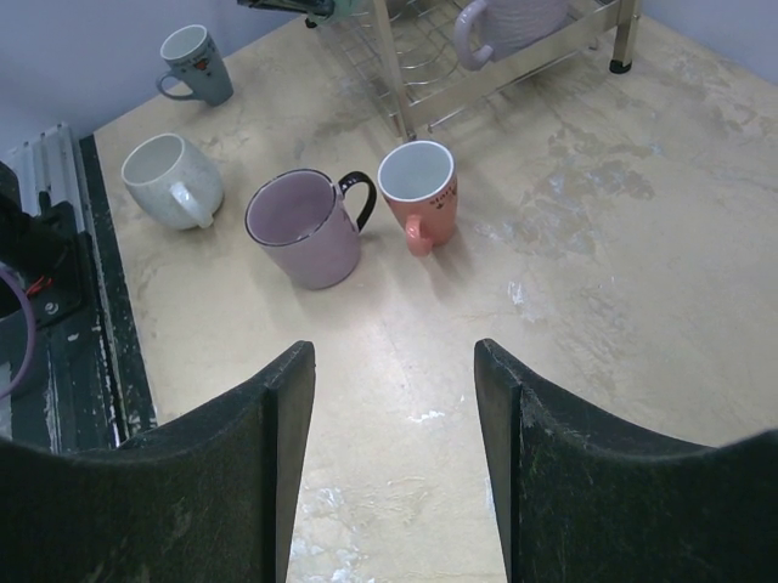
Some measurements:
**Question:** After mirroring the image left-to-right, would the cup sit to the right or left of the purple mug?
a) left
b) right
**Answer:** a) left

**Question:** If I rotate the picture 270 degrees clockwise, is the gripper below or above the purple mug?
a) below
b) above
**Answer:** b) above

